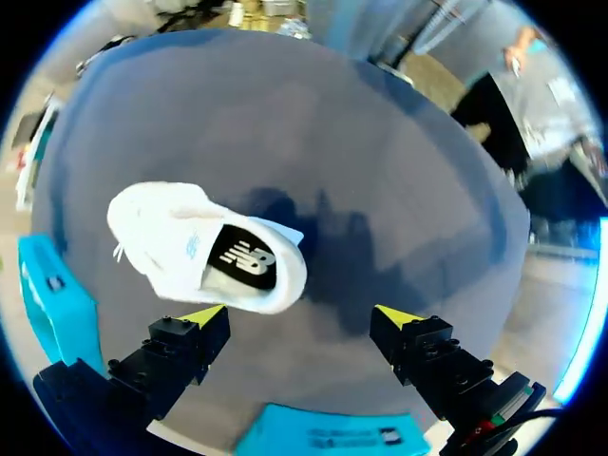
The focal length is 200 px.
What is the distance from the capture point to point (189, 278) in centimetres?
15.2

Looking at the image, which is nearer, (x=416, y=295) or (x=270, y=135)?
(x=270, y=135)

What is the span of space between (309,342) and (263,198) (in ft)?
0.70

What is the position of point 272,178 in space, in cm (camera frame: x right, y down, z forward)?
(-3.9, -7.1, 25.4)

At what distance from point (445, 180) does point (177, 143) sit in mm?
442

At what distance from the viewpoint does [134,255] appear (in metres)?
0.15

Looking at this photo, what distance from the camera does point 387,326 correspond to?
0.09 metres

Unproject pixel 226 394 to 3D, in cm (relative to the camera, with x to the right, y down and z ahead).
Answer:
(-13.6, 29.1, 25.4)

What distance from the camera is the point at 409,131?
0.882ft

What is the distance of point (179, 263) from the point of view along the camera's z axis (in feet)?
0.49

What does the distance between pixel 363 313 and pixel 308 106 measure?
0.31 metres

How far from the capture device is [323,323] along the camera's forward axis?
265 millimetres

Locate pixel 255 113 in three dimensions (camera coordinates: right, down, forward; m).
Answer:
(-0.068, -0.172, 0.248)

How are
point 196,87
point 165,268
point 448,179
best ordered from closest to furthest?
point 165,268 → point 196,87 → point 448,179

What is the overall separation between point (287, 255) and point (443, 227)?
0.28 m

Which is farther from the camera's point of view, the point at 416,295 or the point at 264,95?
the point at 416,295

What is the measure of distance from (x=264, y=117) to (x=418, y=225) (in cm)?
28.0

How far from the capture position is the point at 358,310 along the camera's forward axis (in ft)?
0.88

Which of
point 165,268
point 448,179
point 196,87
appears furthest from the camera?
point 448,179

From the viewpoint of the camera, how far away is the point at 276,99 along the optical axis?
250mm

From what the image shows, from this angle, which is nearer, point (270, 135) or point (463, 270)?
point (270, 135)

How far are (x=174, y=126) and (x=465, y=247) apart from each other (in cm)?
54.8

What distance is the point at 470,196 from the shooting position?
0.28m
